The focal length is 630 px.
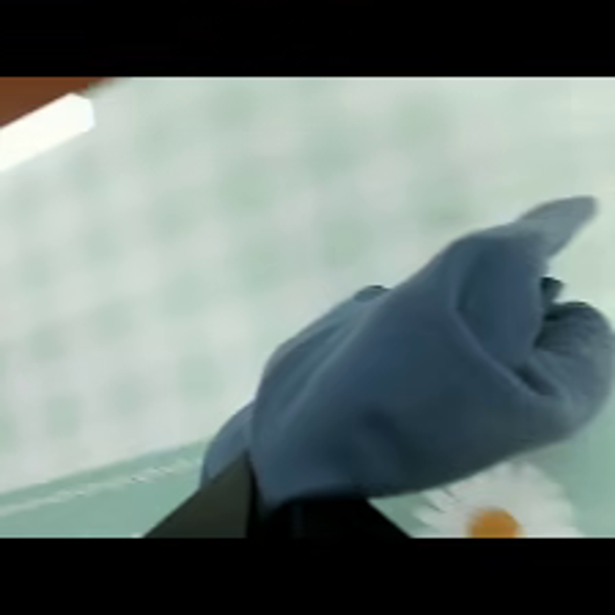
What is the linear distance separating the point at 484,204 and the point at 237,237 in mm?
214

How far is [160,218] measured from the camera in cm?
60.3

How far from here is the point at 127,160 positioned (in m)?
0.612

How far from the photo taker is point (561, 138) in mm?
478

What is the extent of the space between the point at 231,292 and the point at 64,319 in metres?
0.187

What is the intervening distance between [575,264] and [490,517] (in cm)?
20.3

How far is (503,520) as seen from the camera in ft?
1.584

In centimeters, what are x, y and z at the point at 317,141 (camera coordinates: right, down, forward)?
(4.3, -17.4, 54.6)

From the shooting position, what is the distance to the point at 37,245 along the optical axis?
65.3cm

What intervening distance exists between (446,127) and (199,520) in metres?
0.455

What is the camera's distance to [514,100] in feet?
1.602

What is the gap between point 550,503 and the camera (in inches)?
18.56

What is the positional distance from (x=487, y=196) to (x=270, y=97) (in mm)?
208

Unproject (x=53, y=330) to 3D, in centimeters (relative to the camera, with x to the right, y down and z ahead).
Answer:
(-22.0, -1.1, 64.9)

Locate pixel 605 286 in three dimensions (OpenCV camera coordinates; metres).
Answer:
(0.251, -0.041, 0.469)

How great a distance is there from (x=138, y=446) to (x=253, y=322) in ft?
0.558

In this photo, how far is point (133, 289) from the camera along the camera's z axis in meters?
0.615

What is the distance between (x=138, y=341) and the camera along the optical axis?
2.021ft
